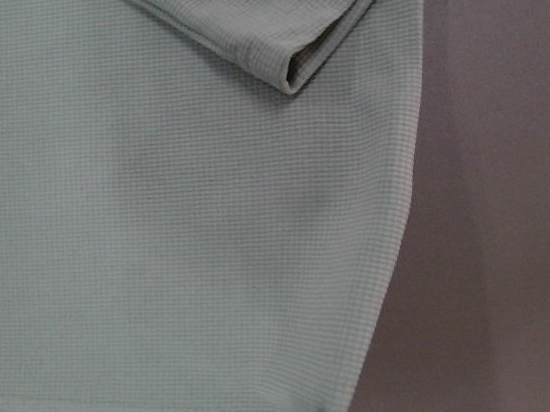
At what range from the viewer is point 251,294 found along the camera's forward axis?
0.640 feet

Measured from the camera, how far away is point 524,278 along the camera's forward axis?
180mm

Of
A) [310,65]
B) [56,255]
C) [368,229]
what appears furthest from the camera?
[56,255]

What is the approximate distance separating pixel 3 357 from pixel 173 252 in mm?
93

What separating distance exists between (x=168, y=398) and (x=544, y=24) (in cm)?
21.7

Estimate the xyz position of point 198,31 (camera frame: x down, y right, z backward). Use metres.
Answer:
(-0.072, -0.032, -0.191)

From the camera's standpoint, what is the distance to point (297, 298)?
188mm

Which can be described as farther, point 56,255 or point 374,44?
point 56,255

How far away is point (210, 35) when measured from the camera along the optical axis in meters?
0.19

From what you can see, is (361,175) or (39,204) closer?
(361,175)

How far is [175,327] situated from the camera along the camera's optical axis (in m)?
0.20

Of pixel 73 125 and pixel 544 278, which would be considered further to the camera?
pixel 73 125

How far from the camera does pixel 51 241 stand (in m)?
0.21

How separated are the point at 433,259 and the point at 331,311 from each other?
0.05m

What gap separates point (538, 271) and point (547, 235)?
15 millimetres

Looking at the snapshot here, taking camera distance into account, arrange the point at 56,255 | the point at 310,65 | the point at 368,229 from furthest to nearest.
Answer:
the point at 56,255, the point at 310,65, the point at 368,229

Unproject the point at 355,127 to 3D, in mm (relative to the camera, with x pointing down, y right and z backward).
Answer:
(-32, 33, -184)

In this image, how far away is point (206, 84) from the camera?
19.5 centimetres

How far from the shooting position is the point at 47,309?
0.21 meters

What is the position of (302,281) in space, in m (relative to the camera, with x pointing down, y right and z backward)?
(0.031, 0.011, -0.188)

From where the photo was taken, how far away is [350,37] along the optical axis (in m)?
0.19

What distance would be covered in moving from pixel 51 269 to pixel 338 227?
0.13 metres

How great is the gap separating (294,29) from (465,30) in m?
0.07
